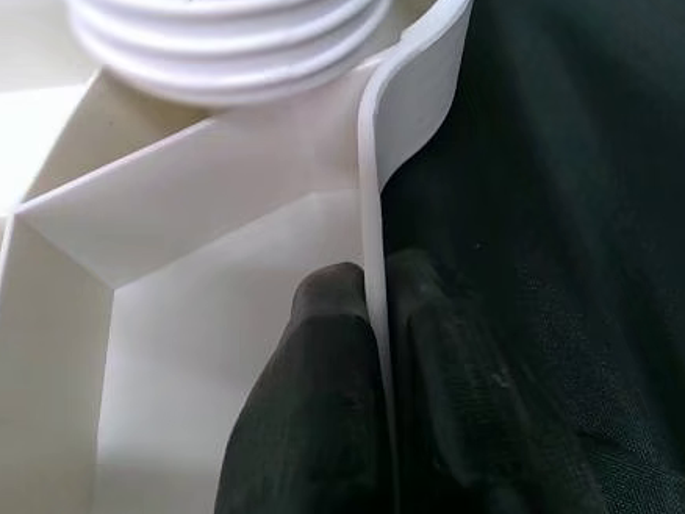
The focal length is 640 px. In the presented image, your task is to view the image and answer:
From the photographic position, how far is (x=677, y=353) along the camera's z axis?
11.1 centimetres

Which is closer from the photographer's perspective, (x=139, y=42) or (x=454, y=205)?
(x=139, y=42)

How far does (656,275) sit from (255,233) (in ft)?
0.257

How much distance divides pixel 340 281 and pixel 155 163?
5.3 centimetres

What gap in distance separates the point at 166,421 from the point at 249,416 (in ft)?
0.212

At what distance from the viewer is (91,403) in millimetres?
125

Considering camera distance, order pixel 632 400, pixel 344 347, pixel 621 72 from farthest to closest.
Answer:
pixel 621 72 → pixel 632 400 → pixel 344 347

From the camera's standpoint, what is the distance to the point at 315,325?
0.236ft

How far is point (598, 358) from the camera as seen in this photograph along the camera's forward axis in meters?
0.113

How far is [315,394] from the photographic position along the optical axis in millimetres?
64

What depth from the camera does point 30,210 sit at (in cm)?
11.9

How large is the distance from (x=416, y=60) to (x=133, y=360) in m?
0.082

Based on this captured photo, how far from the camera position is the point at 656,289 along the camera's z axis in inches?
4.58

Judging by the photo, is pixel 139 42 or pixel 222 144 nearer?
pixel 139 42

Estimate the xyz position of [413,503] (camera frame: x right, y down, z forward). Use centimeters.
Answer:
(0.7, 2.6, 6.8)

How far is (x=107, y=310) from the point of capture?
0.444 ft

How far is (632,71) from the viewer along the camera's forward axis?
0.138m

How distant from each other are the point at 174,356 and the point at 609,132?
100 mm

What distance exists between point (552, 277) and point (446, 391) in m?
0.064

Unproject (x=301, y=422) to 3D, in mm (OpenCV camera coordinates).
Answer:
(-4, 16, 61)

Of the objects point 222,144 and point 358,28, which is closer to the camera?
point 358,28

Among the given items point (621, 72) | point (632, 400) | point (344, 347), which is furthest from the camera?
point (621, 72)

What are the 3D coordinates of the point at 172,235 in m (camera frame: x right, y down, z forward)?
(-0.036, -0.005, 0.135)
